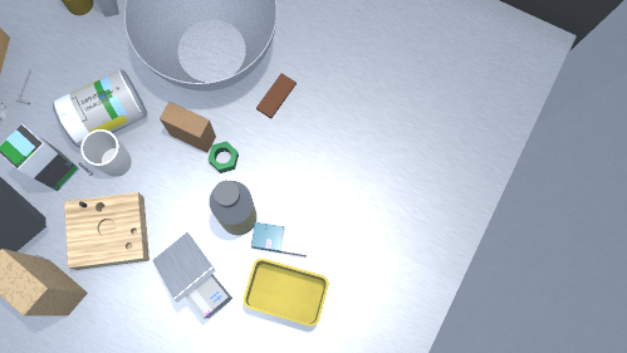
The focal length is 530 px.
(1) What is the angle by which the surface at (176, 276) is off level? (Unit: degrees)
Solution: 45°.
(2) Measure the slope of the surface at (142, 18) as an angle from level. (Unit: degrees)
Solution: 69°.
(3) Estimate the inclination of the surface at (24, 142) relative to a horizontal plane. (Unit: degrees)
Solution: 0°.
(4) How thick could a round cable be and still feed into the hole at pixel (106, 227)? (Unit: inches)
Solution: 1 inch.
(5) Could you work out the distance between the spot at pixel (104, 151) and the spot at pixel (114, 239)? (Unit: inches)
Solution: 5 inches.
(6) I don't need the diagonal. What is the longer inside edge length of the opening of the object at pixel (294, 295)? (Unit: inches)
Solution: 4 inches.
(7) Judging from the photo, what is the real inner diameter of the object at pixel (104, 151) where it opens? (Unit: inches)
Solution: 2 inches.
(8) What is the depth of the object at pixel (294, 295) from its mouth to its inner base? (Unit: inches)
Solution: 2 inches.
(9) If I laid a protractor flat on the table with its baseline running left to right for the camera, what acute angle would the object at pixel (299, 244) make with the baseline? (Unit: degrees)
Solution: 9°.
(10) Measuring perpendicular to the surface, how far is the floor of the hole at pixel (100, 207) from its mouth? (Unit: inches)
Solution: 1 inch.
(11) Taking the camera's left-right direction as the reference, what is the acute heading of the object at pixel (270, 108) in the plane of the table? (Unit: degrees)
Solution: 56°.
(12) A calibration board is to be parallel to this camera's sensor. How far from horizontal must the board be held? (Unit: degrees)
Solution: 15°.
